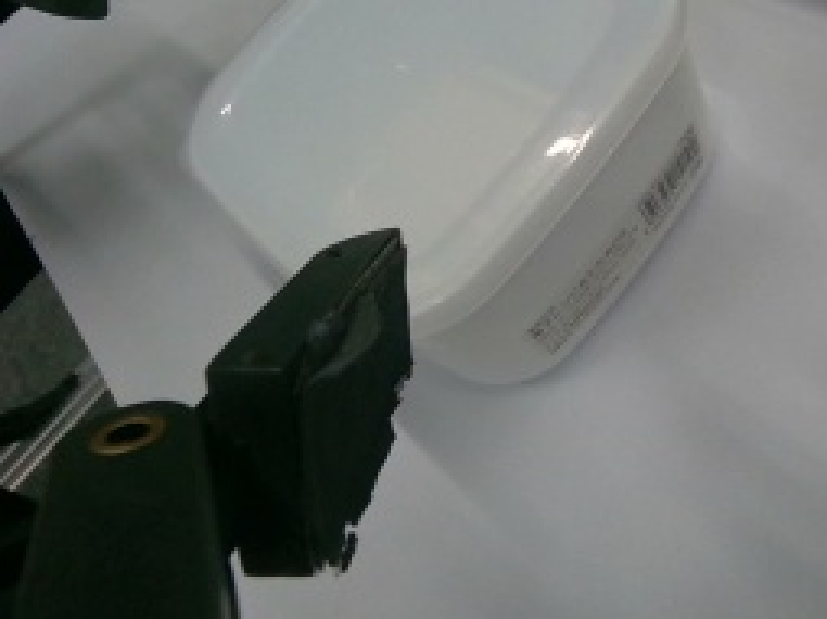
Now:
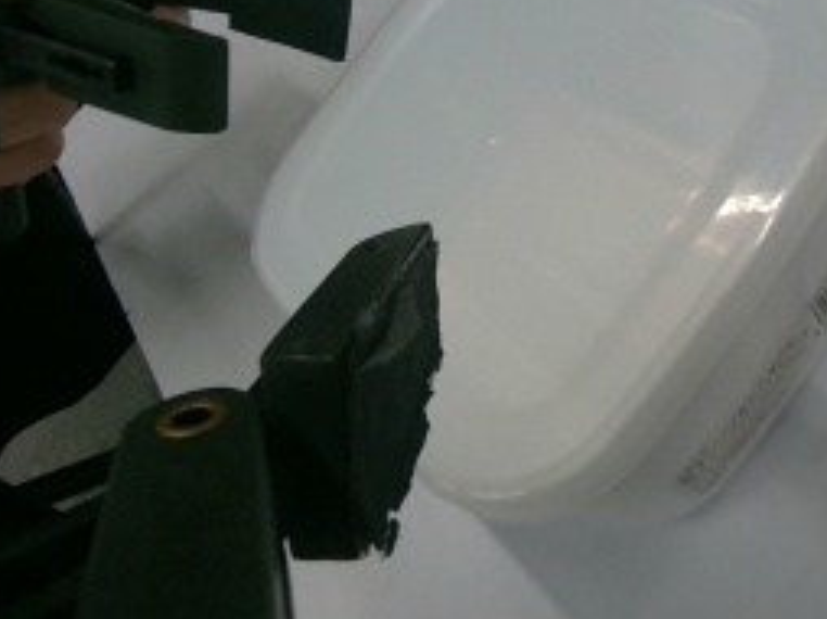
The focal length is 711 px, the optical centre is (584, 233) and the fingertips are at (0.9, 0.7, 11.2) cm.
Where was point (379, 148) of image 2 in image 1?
[302, 71]
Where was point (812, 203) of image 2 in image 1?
[629, 117]
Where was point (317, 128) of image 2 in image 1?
[245, 55]
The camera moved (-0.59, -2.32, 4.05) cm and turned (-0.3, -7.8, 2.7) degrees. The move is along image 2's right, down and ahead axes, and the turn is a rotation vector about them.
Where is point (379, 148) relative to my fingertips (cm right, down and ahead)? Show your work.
Match in image 1: (302, 71)
Lens distortion: small
Without the rotation = (302, 71) rotated by (0.3, 7.8, -2.7) degrees = (402, 85)
Parallax in y = 85 - 148 = -63 px
Pixels from centre = 85 - 233 = -148 px
Depth = (focal length * move down - pixels from centre * move ahead) / parallax = (711 * (-2.32) - (-148) * 4.05) / (-63) = (-1649.52 - (-599.4)) / (-63) = -1050.12 / (-63) = 16.7 cm
Right of the camera = (x - centre x) * depth / focal length = (379 - 584) * 16.7 / 711 = -4.8 cm
Down from the camera = (y - centre y) * depth / focal length = (148 - 233) * 16.7 / 711 = -2.0 cm
Offset = (right, down, depth) - fingertips = (-4.8, -2.0, 16.7) - (0.9, 0.7, 11.2) = (-5.7, -2.7, 5.5) cm
Would closing now pinch that exact spot? no
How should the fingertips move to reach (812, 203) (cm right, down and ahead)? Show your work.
Match in image 1: (629, 117)
Lens distortion: small
Without the rotation = (629, 117) rotated by (0.3, 7.8, -2.7) degrees = (722, 107)
Parallax in y = 107 - 203 = -96 px
Pixels from centre = 107 - 233 = -126 px
Depth = (focal length * move down - pixels from centre * move ahead) / parallax = (711 * (-2.32) - (-126) * 4.05) / (-96) = (-1649.52 - (-510.3)) / (-96) = -1139.22 / (-96) = 11.9 cm
Right of the camera = (x - centre x) * depth / focal length = (812 - 584) * 11.9 / 711 = 3.8 cm
Down from the camera = (y - centre y) * depth / focal length = (203 - 233) * 11.9 / 711 = -0.5 cm
Offset = (right, down, depth) - fingertips = (3.8, -0.5, 11.9) - (0.9, 0.7, 11.2) = (2.9, -1.2, 0.7) cm
Would closing now pinch that exact spot? maybe
